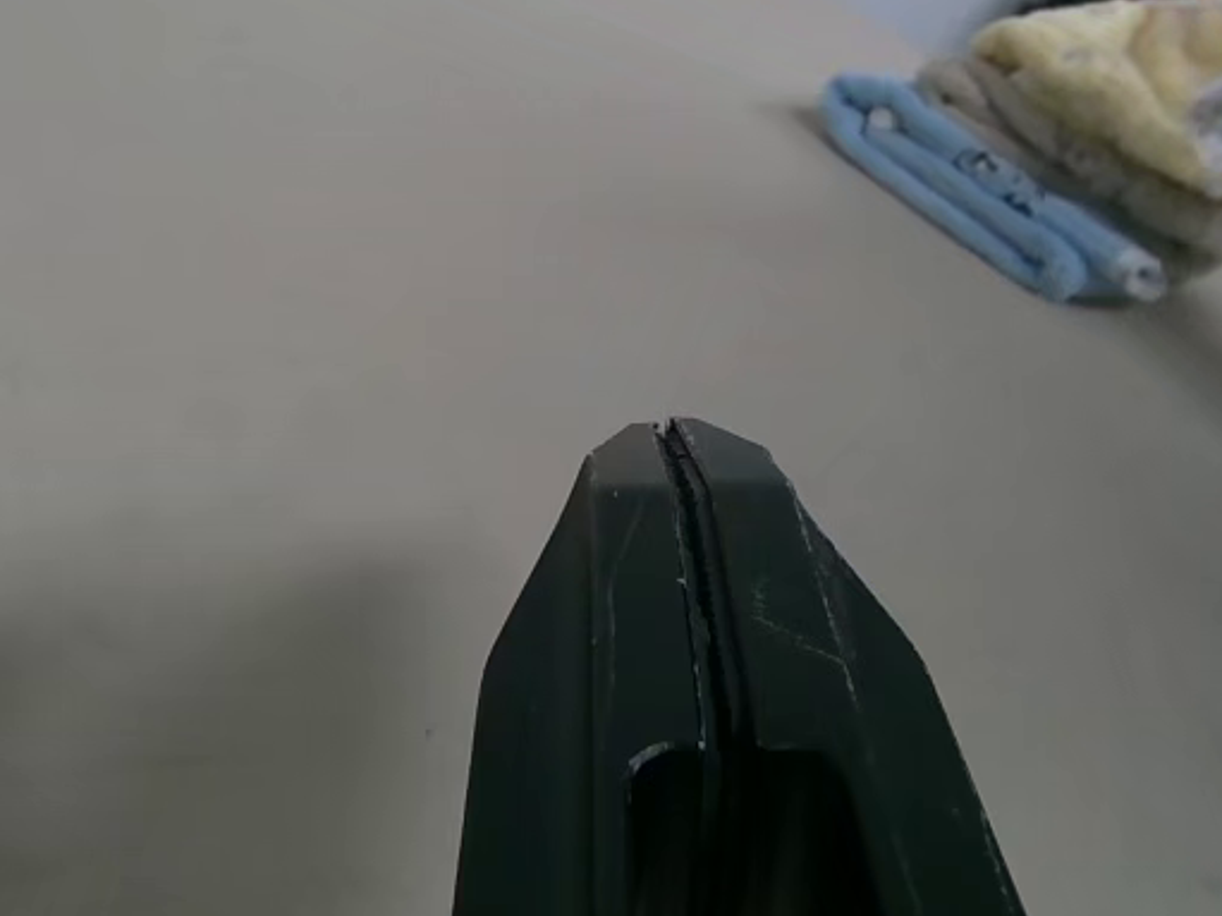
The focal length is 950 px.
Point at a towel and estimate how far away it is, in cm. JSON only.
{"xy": [1034, 235], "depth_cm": 39.7}
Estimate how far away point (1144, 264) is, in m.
0.391
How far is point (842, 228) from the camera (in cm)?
37.7
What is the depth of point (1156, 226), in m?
0.414
